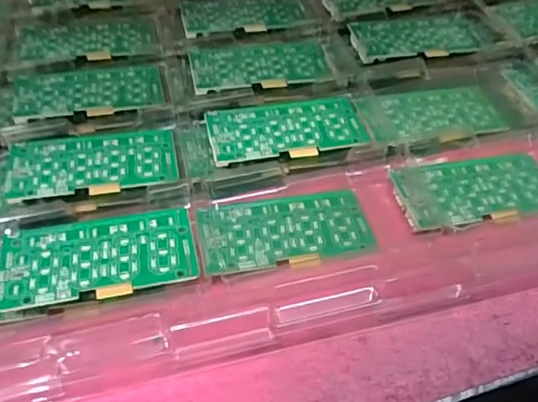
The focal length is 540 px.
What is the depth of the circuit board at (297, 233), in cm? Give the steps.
Edge pixels: (199, 243), (368, 221)
Physical size: about 9.4 cm
Size in pixels = sqrt((368 - 199)^2 + (243 - 221)^2) = 170 px
Distance = focal length * physical size / size in pixels = 540 * 9.4 / 170 = 29.9 cm
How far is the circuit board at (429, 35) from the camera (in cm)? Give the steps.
Edge pixels: (350, 43), (488, 28)
Physical size: about 10.2 cm
Size in pixels = sqrt((488 - 350)^2 + (43 - 28)^2) = 139 px
Distance = focal length * physical size / size in pixels = 540 * 10.2 / 139 = 39.6 cm
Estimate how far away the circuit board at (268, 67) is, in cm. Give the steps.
Edge pixels: (190, 72), (327, 58)
Physical size: about 9.7 cm
Size in pixels = sqrt((327 - 190)^2 + (72 - 58)^2) = 138 px
Distance = focal length * physical size / size in pixels = 540 * 9.7 / 138 = 38.0 cm
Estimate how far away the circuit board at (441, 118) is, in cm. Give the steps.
Edge pixels: (363, 122), (497, 108)
Physical size: about 8.9 cm
Size in pixels = sqrt((497 - 363)^2 + (122 - 108)^2) = 135 px
Distance = focal length * physical size / size in pixels = 540 * 8.9 / 135 = 35.6 cm
